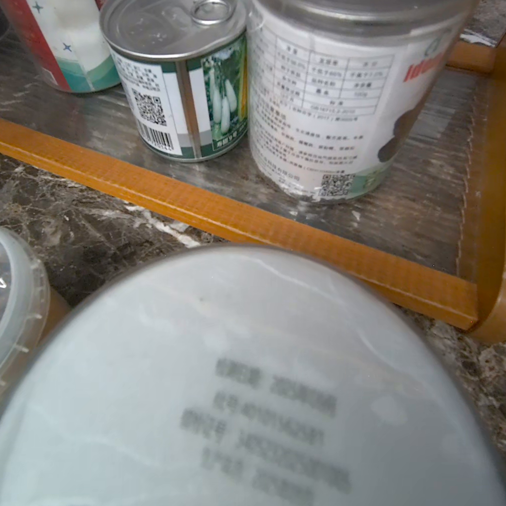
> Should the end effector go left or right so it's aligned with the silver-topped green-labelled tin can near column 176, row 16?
left
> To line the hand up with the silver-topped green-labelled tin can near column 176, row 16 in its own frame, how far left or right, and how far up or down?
Left: 0.028m; up: 0.101m.
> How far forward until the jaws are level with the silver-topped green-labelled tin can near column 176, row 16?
About 0.127m.
